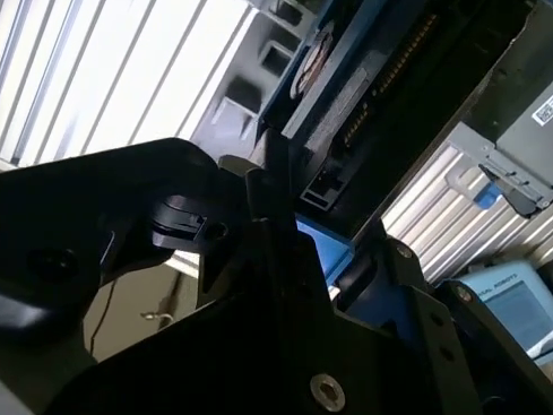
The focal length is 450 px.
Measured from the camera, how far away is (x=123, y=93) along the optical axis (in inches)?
18.57

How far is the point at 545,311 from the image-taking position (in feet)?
1.907

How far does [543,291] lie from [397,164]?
1.802ft

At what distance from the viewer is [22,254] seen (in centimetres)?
6.9

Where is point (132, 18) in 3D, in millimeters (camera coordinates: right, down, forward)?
(-138, -183, 431)

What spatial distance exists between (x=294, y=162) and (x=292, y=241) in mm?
53

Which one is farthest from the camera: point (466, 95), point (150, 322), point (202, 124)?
point (150, 322)

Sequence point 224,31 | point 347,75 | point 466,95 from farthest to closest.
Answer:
1. point 224,31
2. point 347,75
3. point 466,95

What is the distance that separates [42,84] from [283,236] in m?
0.469

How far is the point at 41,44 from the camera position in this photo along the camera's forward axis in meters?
0.448

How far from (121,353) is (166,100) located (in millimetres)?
438

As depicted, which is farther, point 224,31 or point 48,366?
point 224,31

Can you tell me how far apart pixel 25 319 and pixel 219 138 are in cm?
43.5

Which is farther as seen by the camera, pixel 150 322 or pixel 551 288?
pixel 150 322

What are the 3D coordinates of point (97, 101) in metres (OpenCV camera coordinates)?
(-0.189, -0.113, 0.478)

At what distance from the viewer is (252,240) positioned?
0.306 ft

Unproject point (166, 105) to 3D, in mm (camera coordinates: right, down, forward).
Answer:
(-116, -108, 477)

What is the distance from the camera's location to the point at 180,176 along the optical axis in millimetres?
100

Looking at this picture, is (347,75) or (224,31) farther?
(224,31)

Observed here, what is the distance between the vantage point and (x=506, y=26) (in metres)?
0.105

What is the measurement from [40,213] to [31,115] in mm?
482

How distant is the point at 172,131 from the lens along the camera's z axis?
0.493 m

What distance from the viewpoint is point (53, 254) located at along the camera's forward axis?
0.072 metres
